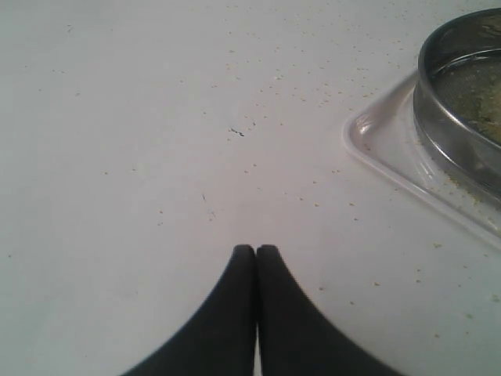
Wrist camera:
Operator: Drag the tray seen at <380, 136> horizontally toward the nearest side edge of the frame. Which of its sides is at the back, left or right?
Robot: Left
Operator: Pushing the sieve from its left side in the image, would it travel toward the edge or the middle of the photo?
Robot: The edge
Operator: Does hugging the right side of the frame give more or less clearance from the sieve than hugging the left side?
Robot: Less
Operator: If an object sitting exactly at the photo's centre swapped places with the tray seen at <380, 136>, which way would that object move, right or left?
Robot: Right
